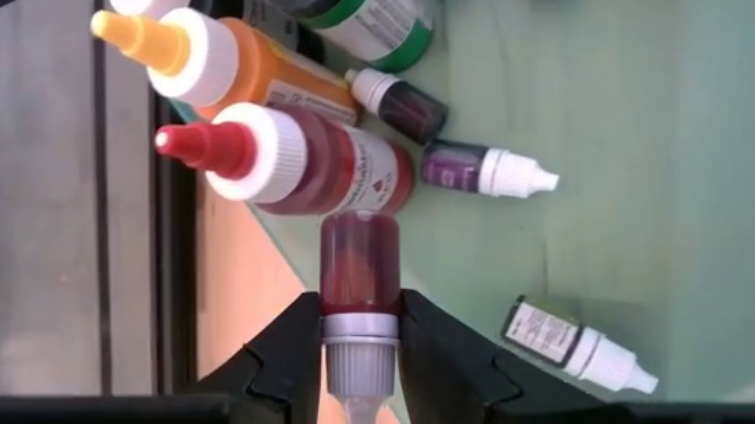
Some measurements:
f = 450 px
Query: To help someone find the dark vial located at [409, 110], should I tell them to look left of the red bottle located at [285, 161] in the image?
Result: No.
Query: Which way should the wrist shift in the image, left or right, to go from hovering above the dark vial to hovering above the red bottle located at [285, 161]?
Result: Left.
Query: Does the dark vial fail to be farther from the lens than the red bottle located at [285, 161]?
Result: No.
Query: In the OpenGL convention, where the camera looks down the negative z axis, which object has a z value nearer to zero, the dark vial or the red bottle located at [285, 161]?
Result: The red bottle.
